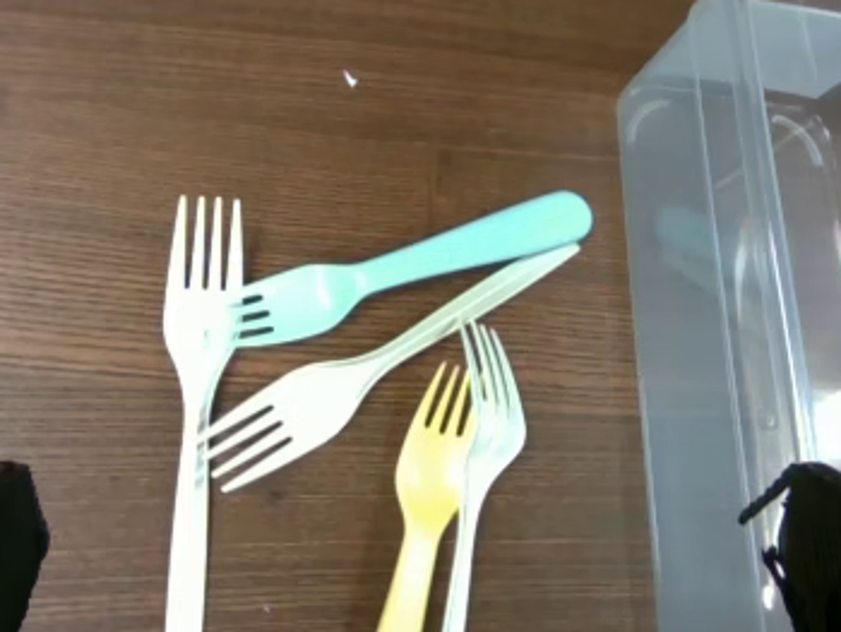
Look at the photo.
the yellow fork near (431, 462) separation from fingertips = 187 mm
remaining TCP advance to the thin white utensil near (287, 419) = 141 mm
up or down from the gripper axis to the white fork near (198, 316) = down
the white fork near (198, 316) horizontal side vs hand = left
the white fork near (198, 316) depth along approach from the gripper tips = 160 mm
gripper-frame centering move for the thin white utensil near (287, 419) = 42 mm left / 106 mm down
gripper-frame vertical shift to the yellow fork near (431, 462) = 124 mm down
